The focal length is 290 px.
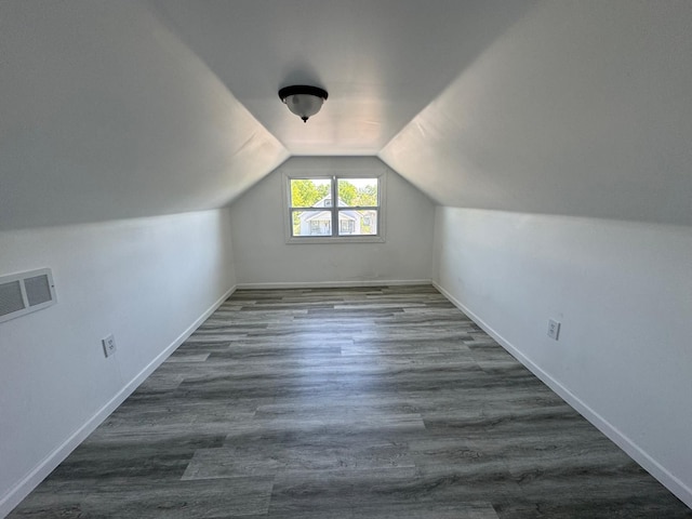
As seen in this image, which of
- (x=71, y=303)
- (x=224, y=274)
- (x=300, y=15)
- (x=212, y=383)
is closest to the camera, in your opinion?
(x=300, y=15)

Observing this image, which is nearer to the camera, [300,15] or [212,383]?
[300,15]

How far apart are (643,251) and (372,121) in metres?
1.84

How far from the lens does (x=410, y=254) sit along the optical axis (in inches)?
176

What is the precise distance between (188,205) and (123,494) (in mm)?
2216

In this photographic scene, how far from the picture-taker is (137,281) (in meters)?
2.15

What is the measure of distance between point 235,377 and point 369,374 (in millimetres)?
1024

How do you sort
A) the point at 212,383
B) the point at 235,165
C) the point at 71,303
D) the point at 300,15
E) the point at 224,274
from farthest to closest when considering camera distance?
the point at 224,274 > the point at 235,165 > the point at 212,383 > the point at 71,303 > the point at 300,15

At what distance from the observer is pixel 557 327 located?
1.97 m

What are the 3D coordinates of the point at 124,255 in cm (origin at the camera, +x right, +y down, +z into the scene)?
(-156, -3, 202)

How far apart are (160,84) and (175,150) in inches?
21.9

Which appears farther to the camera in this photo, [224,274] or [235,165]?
[224,274]

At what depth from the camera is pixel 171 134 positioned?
1.51 metres

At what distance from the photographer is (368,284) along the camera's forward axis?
450 centimetres

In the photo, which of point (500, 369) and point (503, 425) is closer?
point (503, 425)

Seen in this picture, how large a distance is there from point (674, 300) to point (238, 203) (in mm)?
4330

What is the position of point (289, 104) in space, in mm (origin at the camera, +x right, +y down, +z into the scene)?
(-322, -880, 1621)

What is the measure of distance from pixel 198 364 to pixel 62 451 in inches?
36.4

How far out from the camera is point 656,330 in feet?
4.48

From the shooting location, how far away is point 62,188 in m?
1.28

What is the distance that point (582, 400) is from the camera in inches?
69.5

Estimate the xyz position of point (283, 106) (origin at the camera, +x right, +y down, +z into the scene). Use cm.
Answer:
(-40, -99, 184)

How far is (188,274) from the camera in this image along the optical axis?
2959 mm
